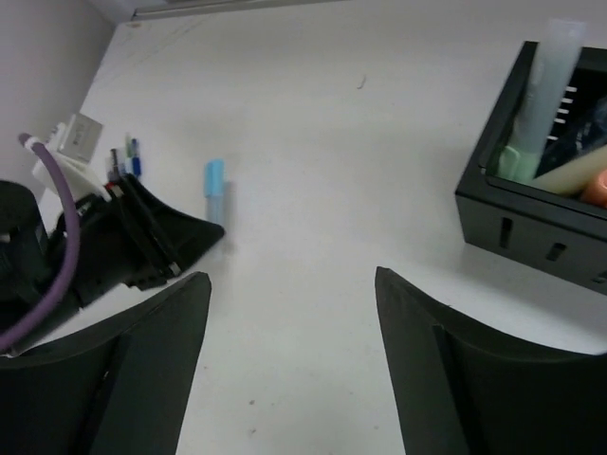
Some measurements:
Checking the surface at 240,277 against the black organizer box @ 517,223, the farther from the camera turns out to be the surface at 240,277.
The distance separating the black organizer box @ 517,223 and the surface at 334,220 is roughly 0.198 m.
The surface at 410,369 sits 0.105 m from the camera.
From the viewpoint of this photo, the surface at 334,220 is 0.393 m away.
Between the surface at 176,387 and the surface at 25,44, the distance is 0.776 m.
The distance between the lens and the surface at 176,387 is 0.112 m.
Looking at the surface at 175,222 and the surface at 25,44, the camera sits closer to the surface at 175,222.
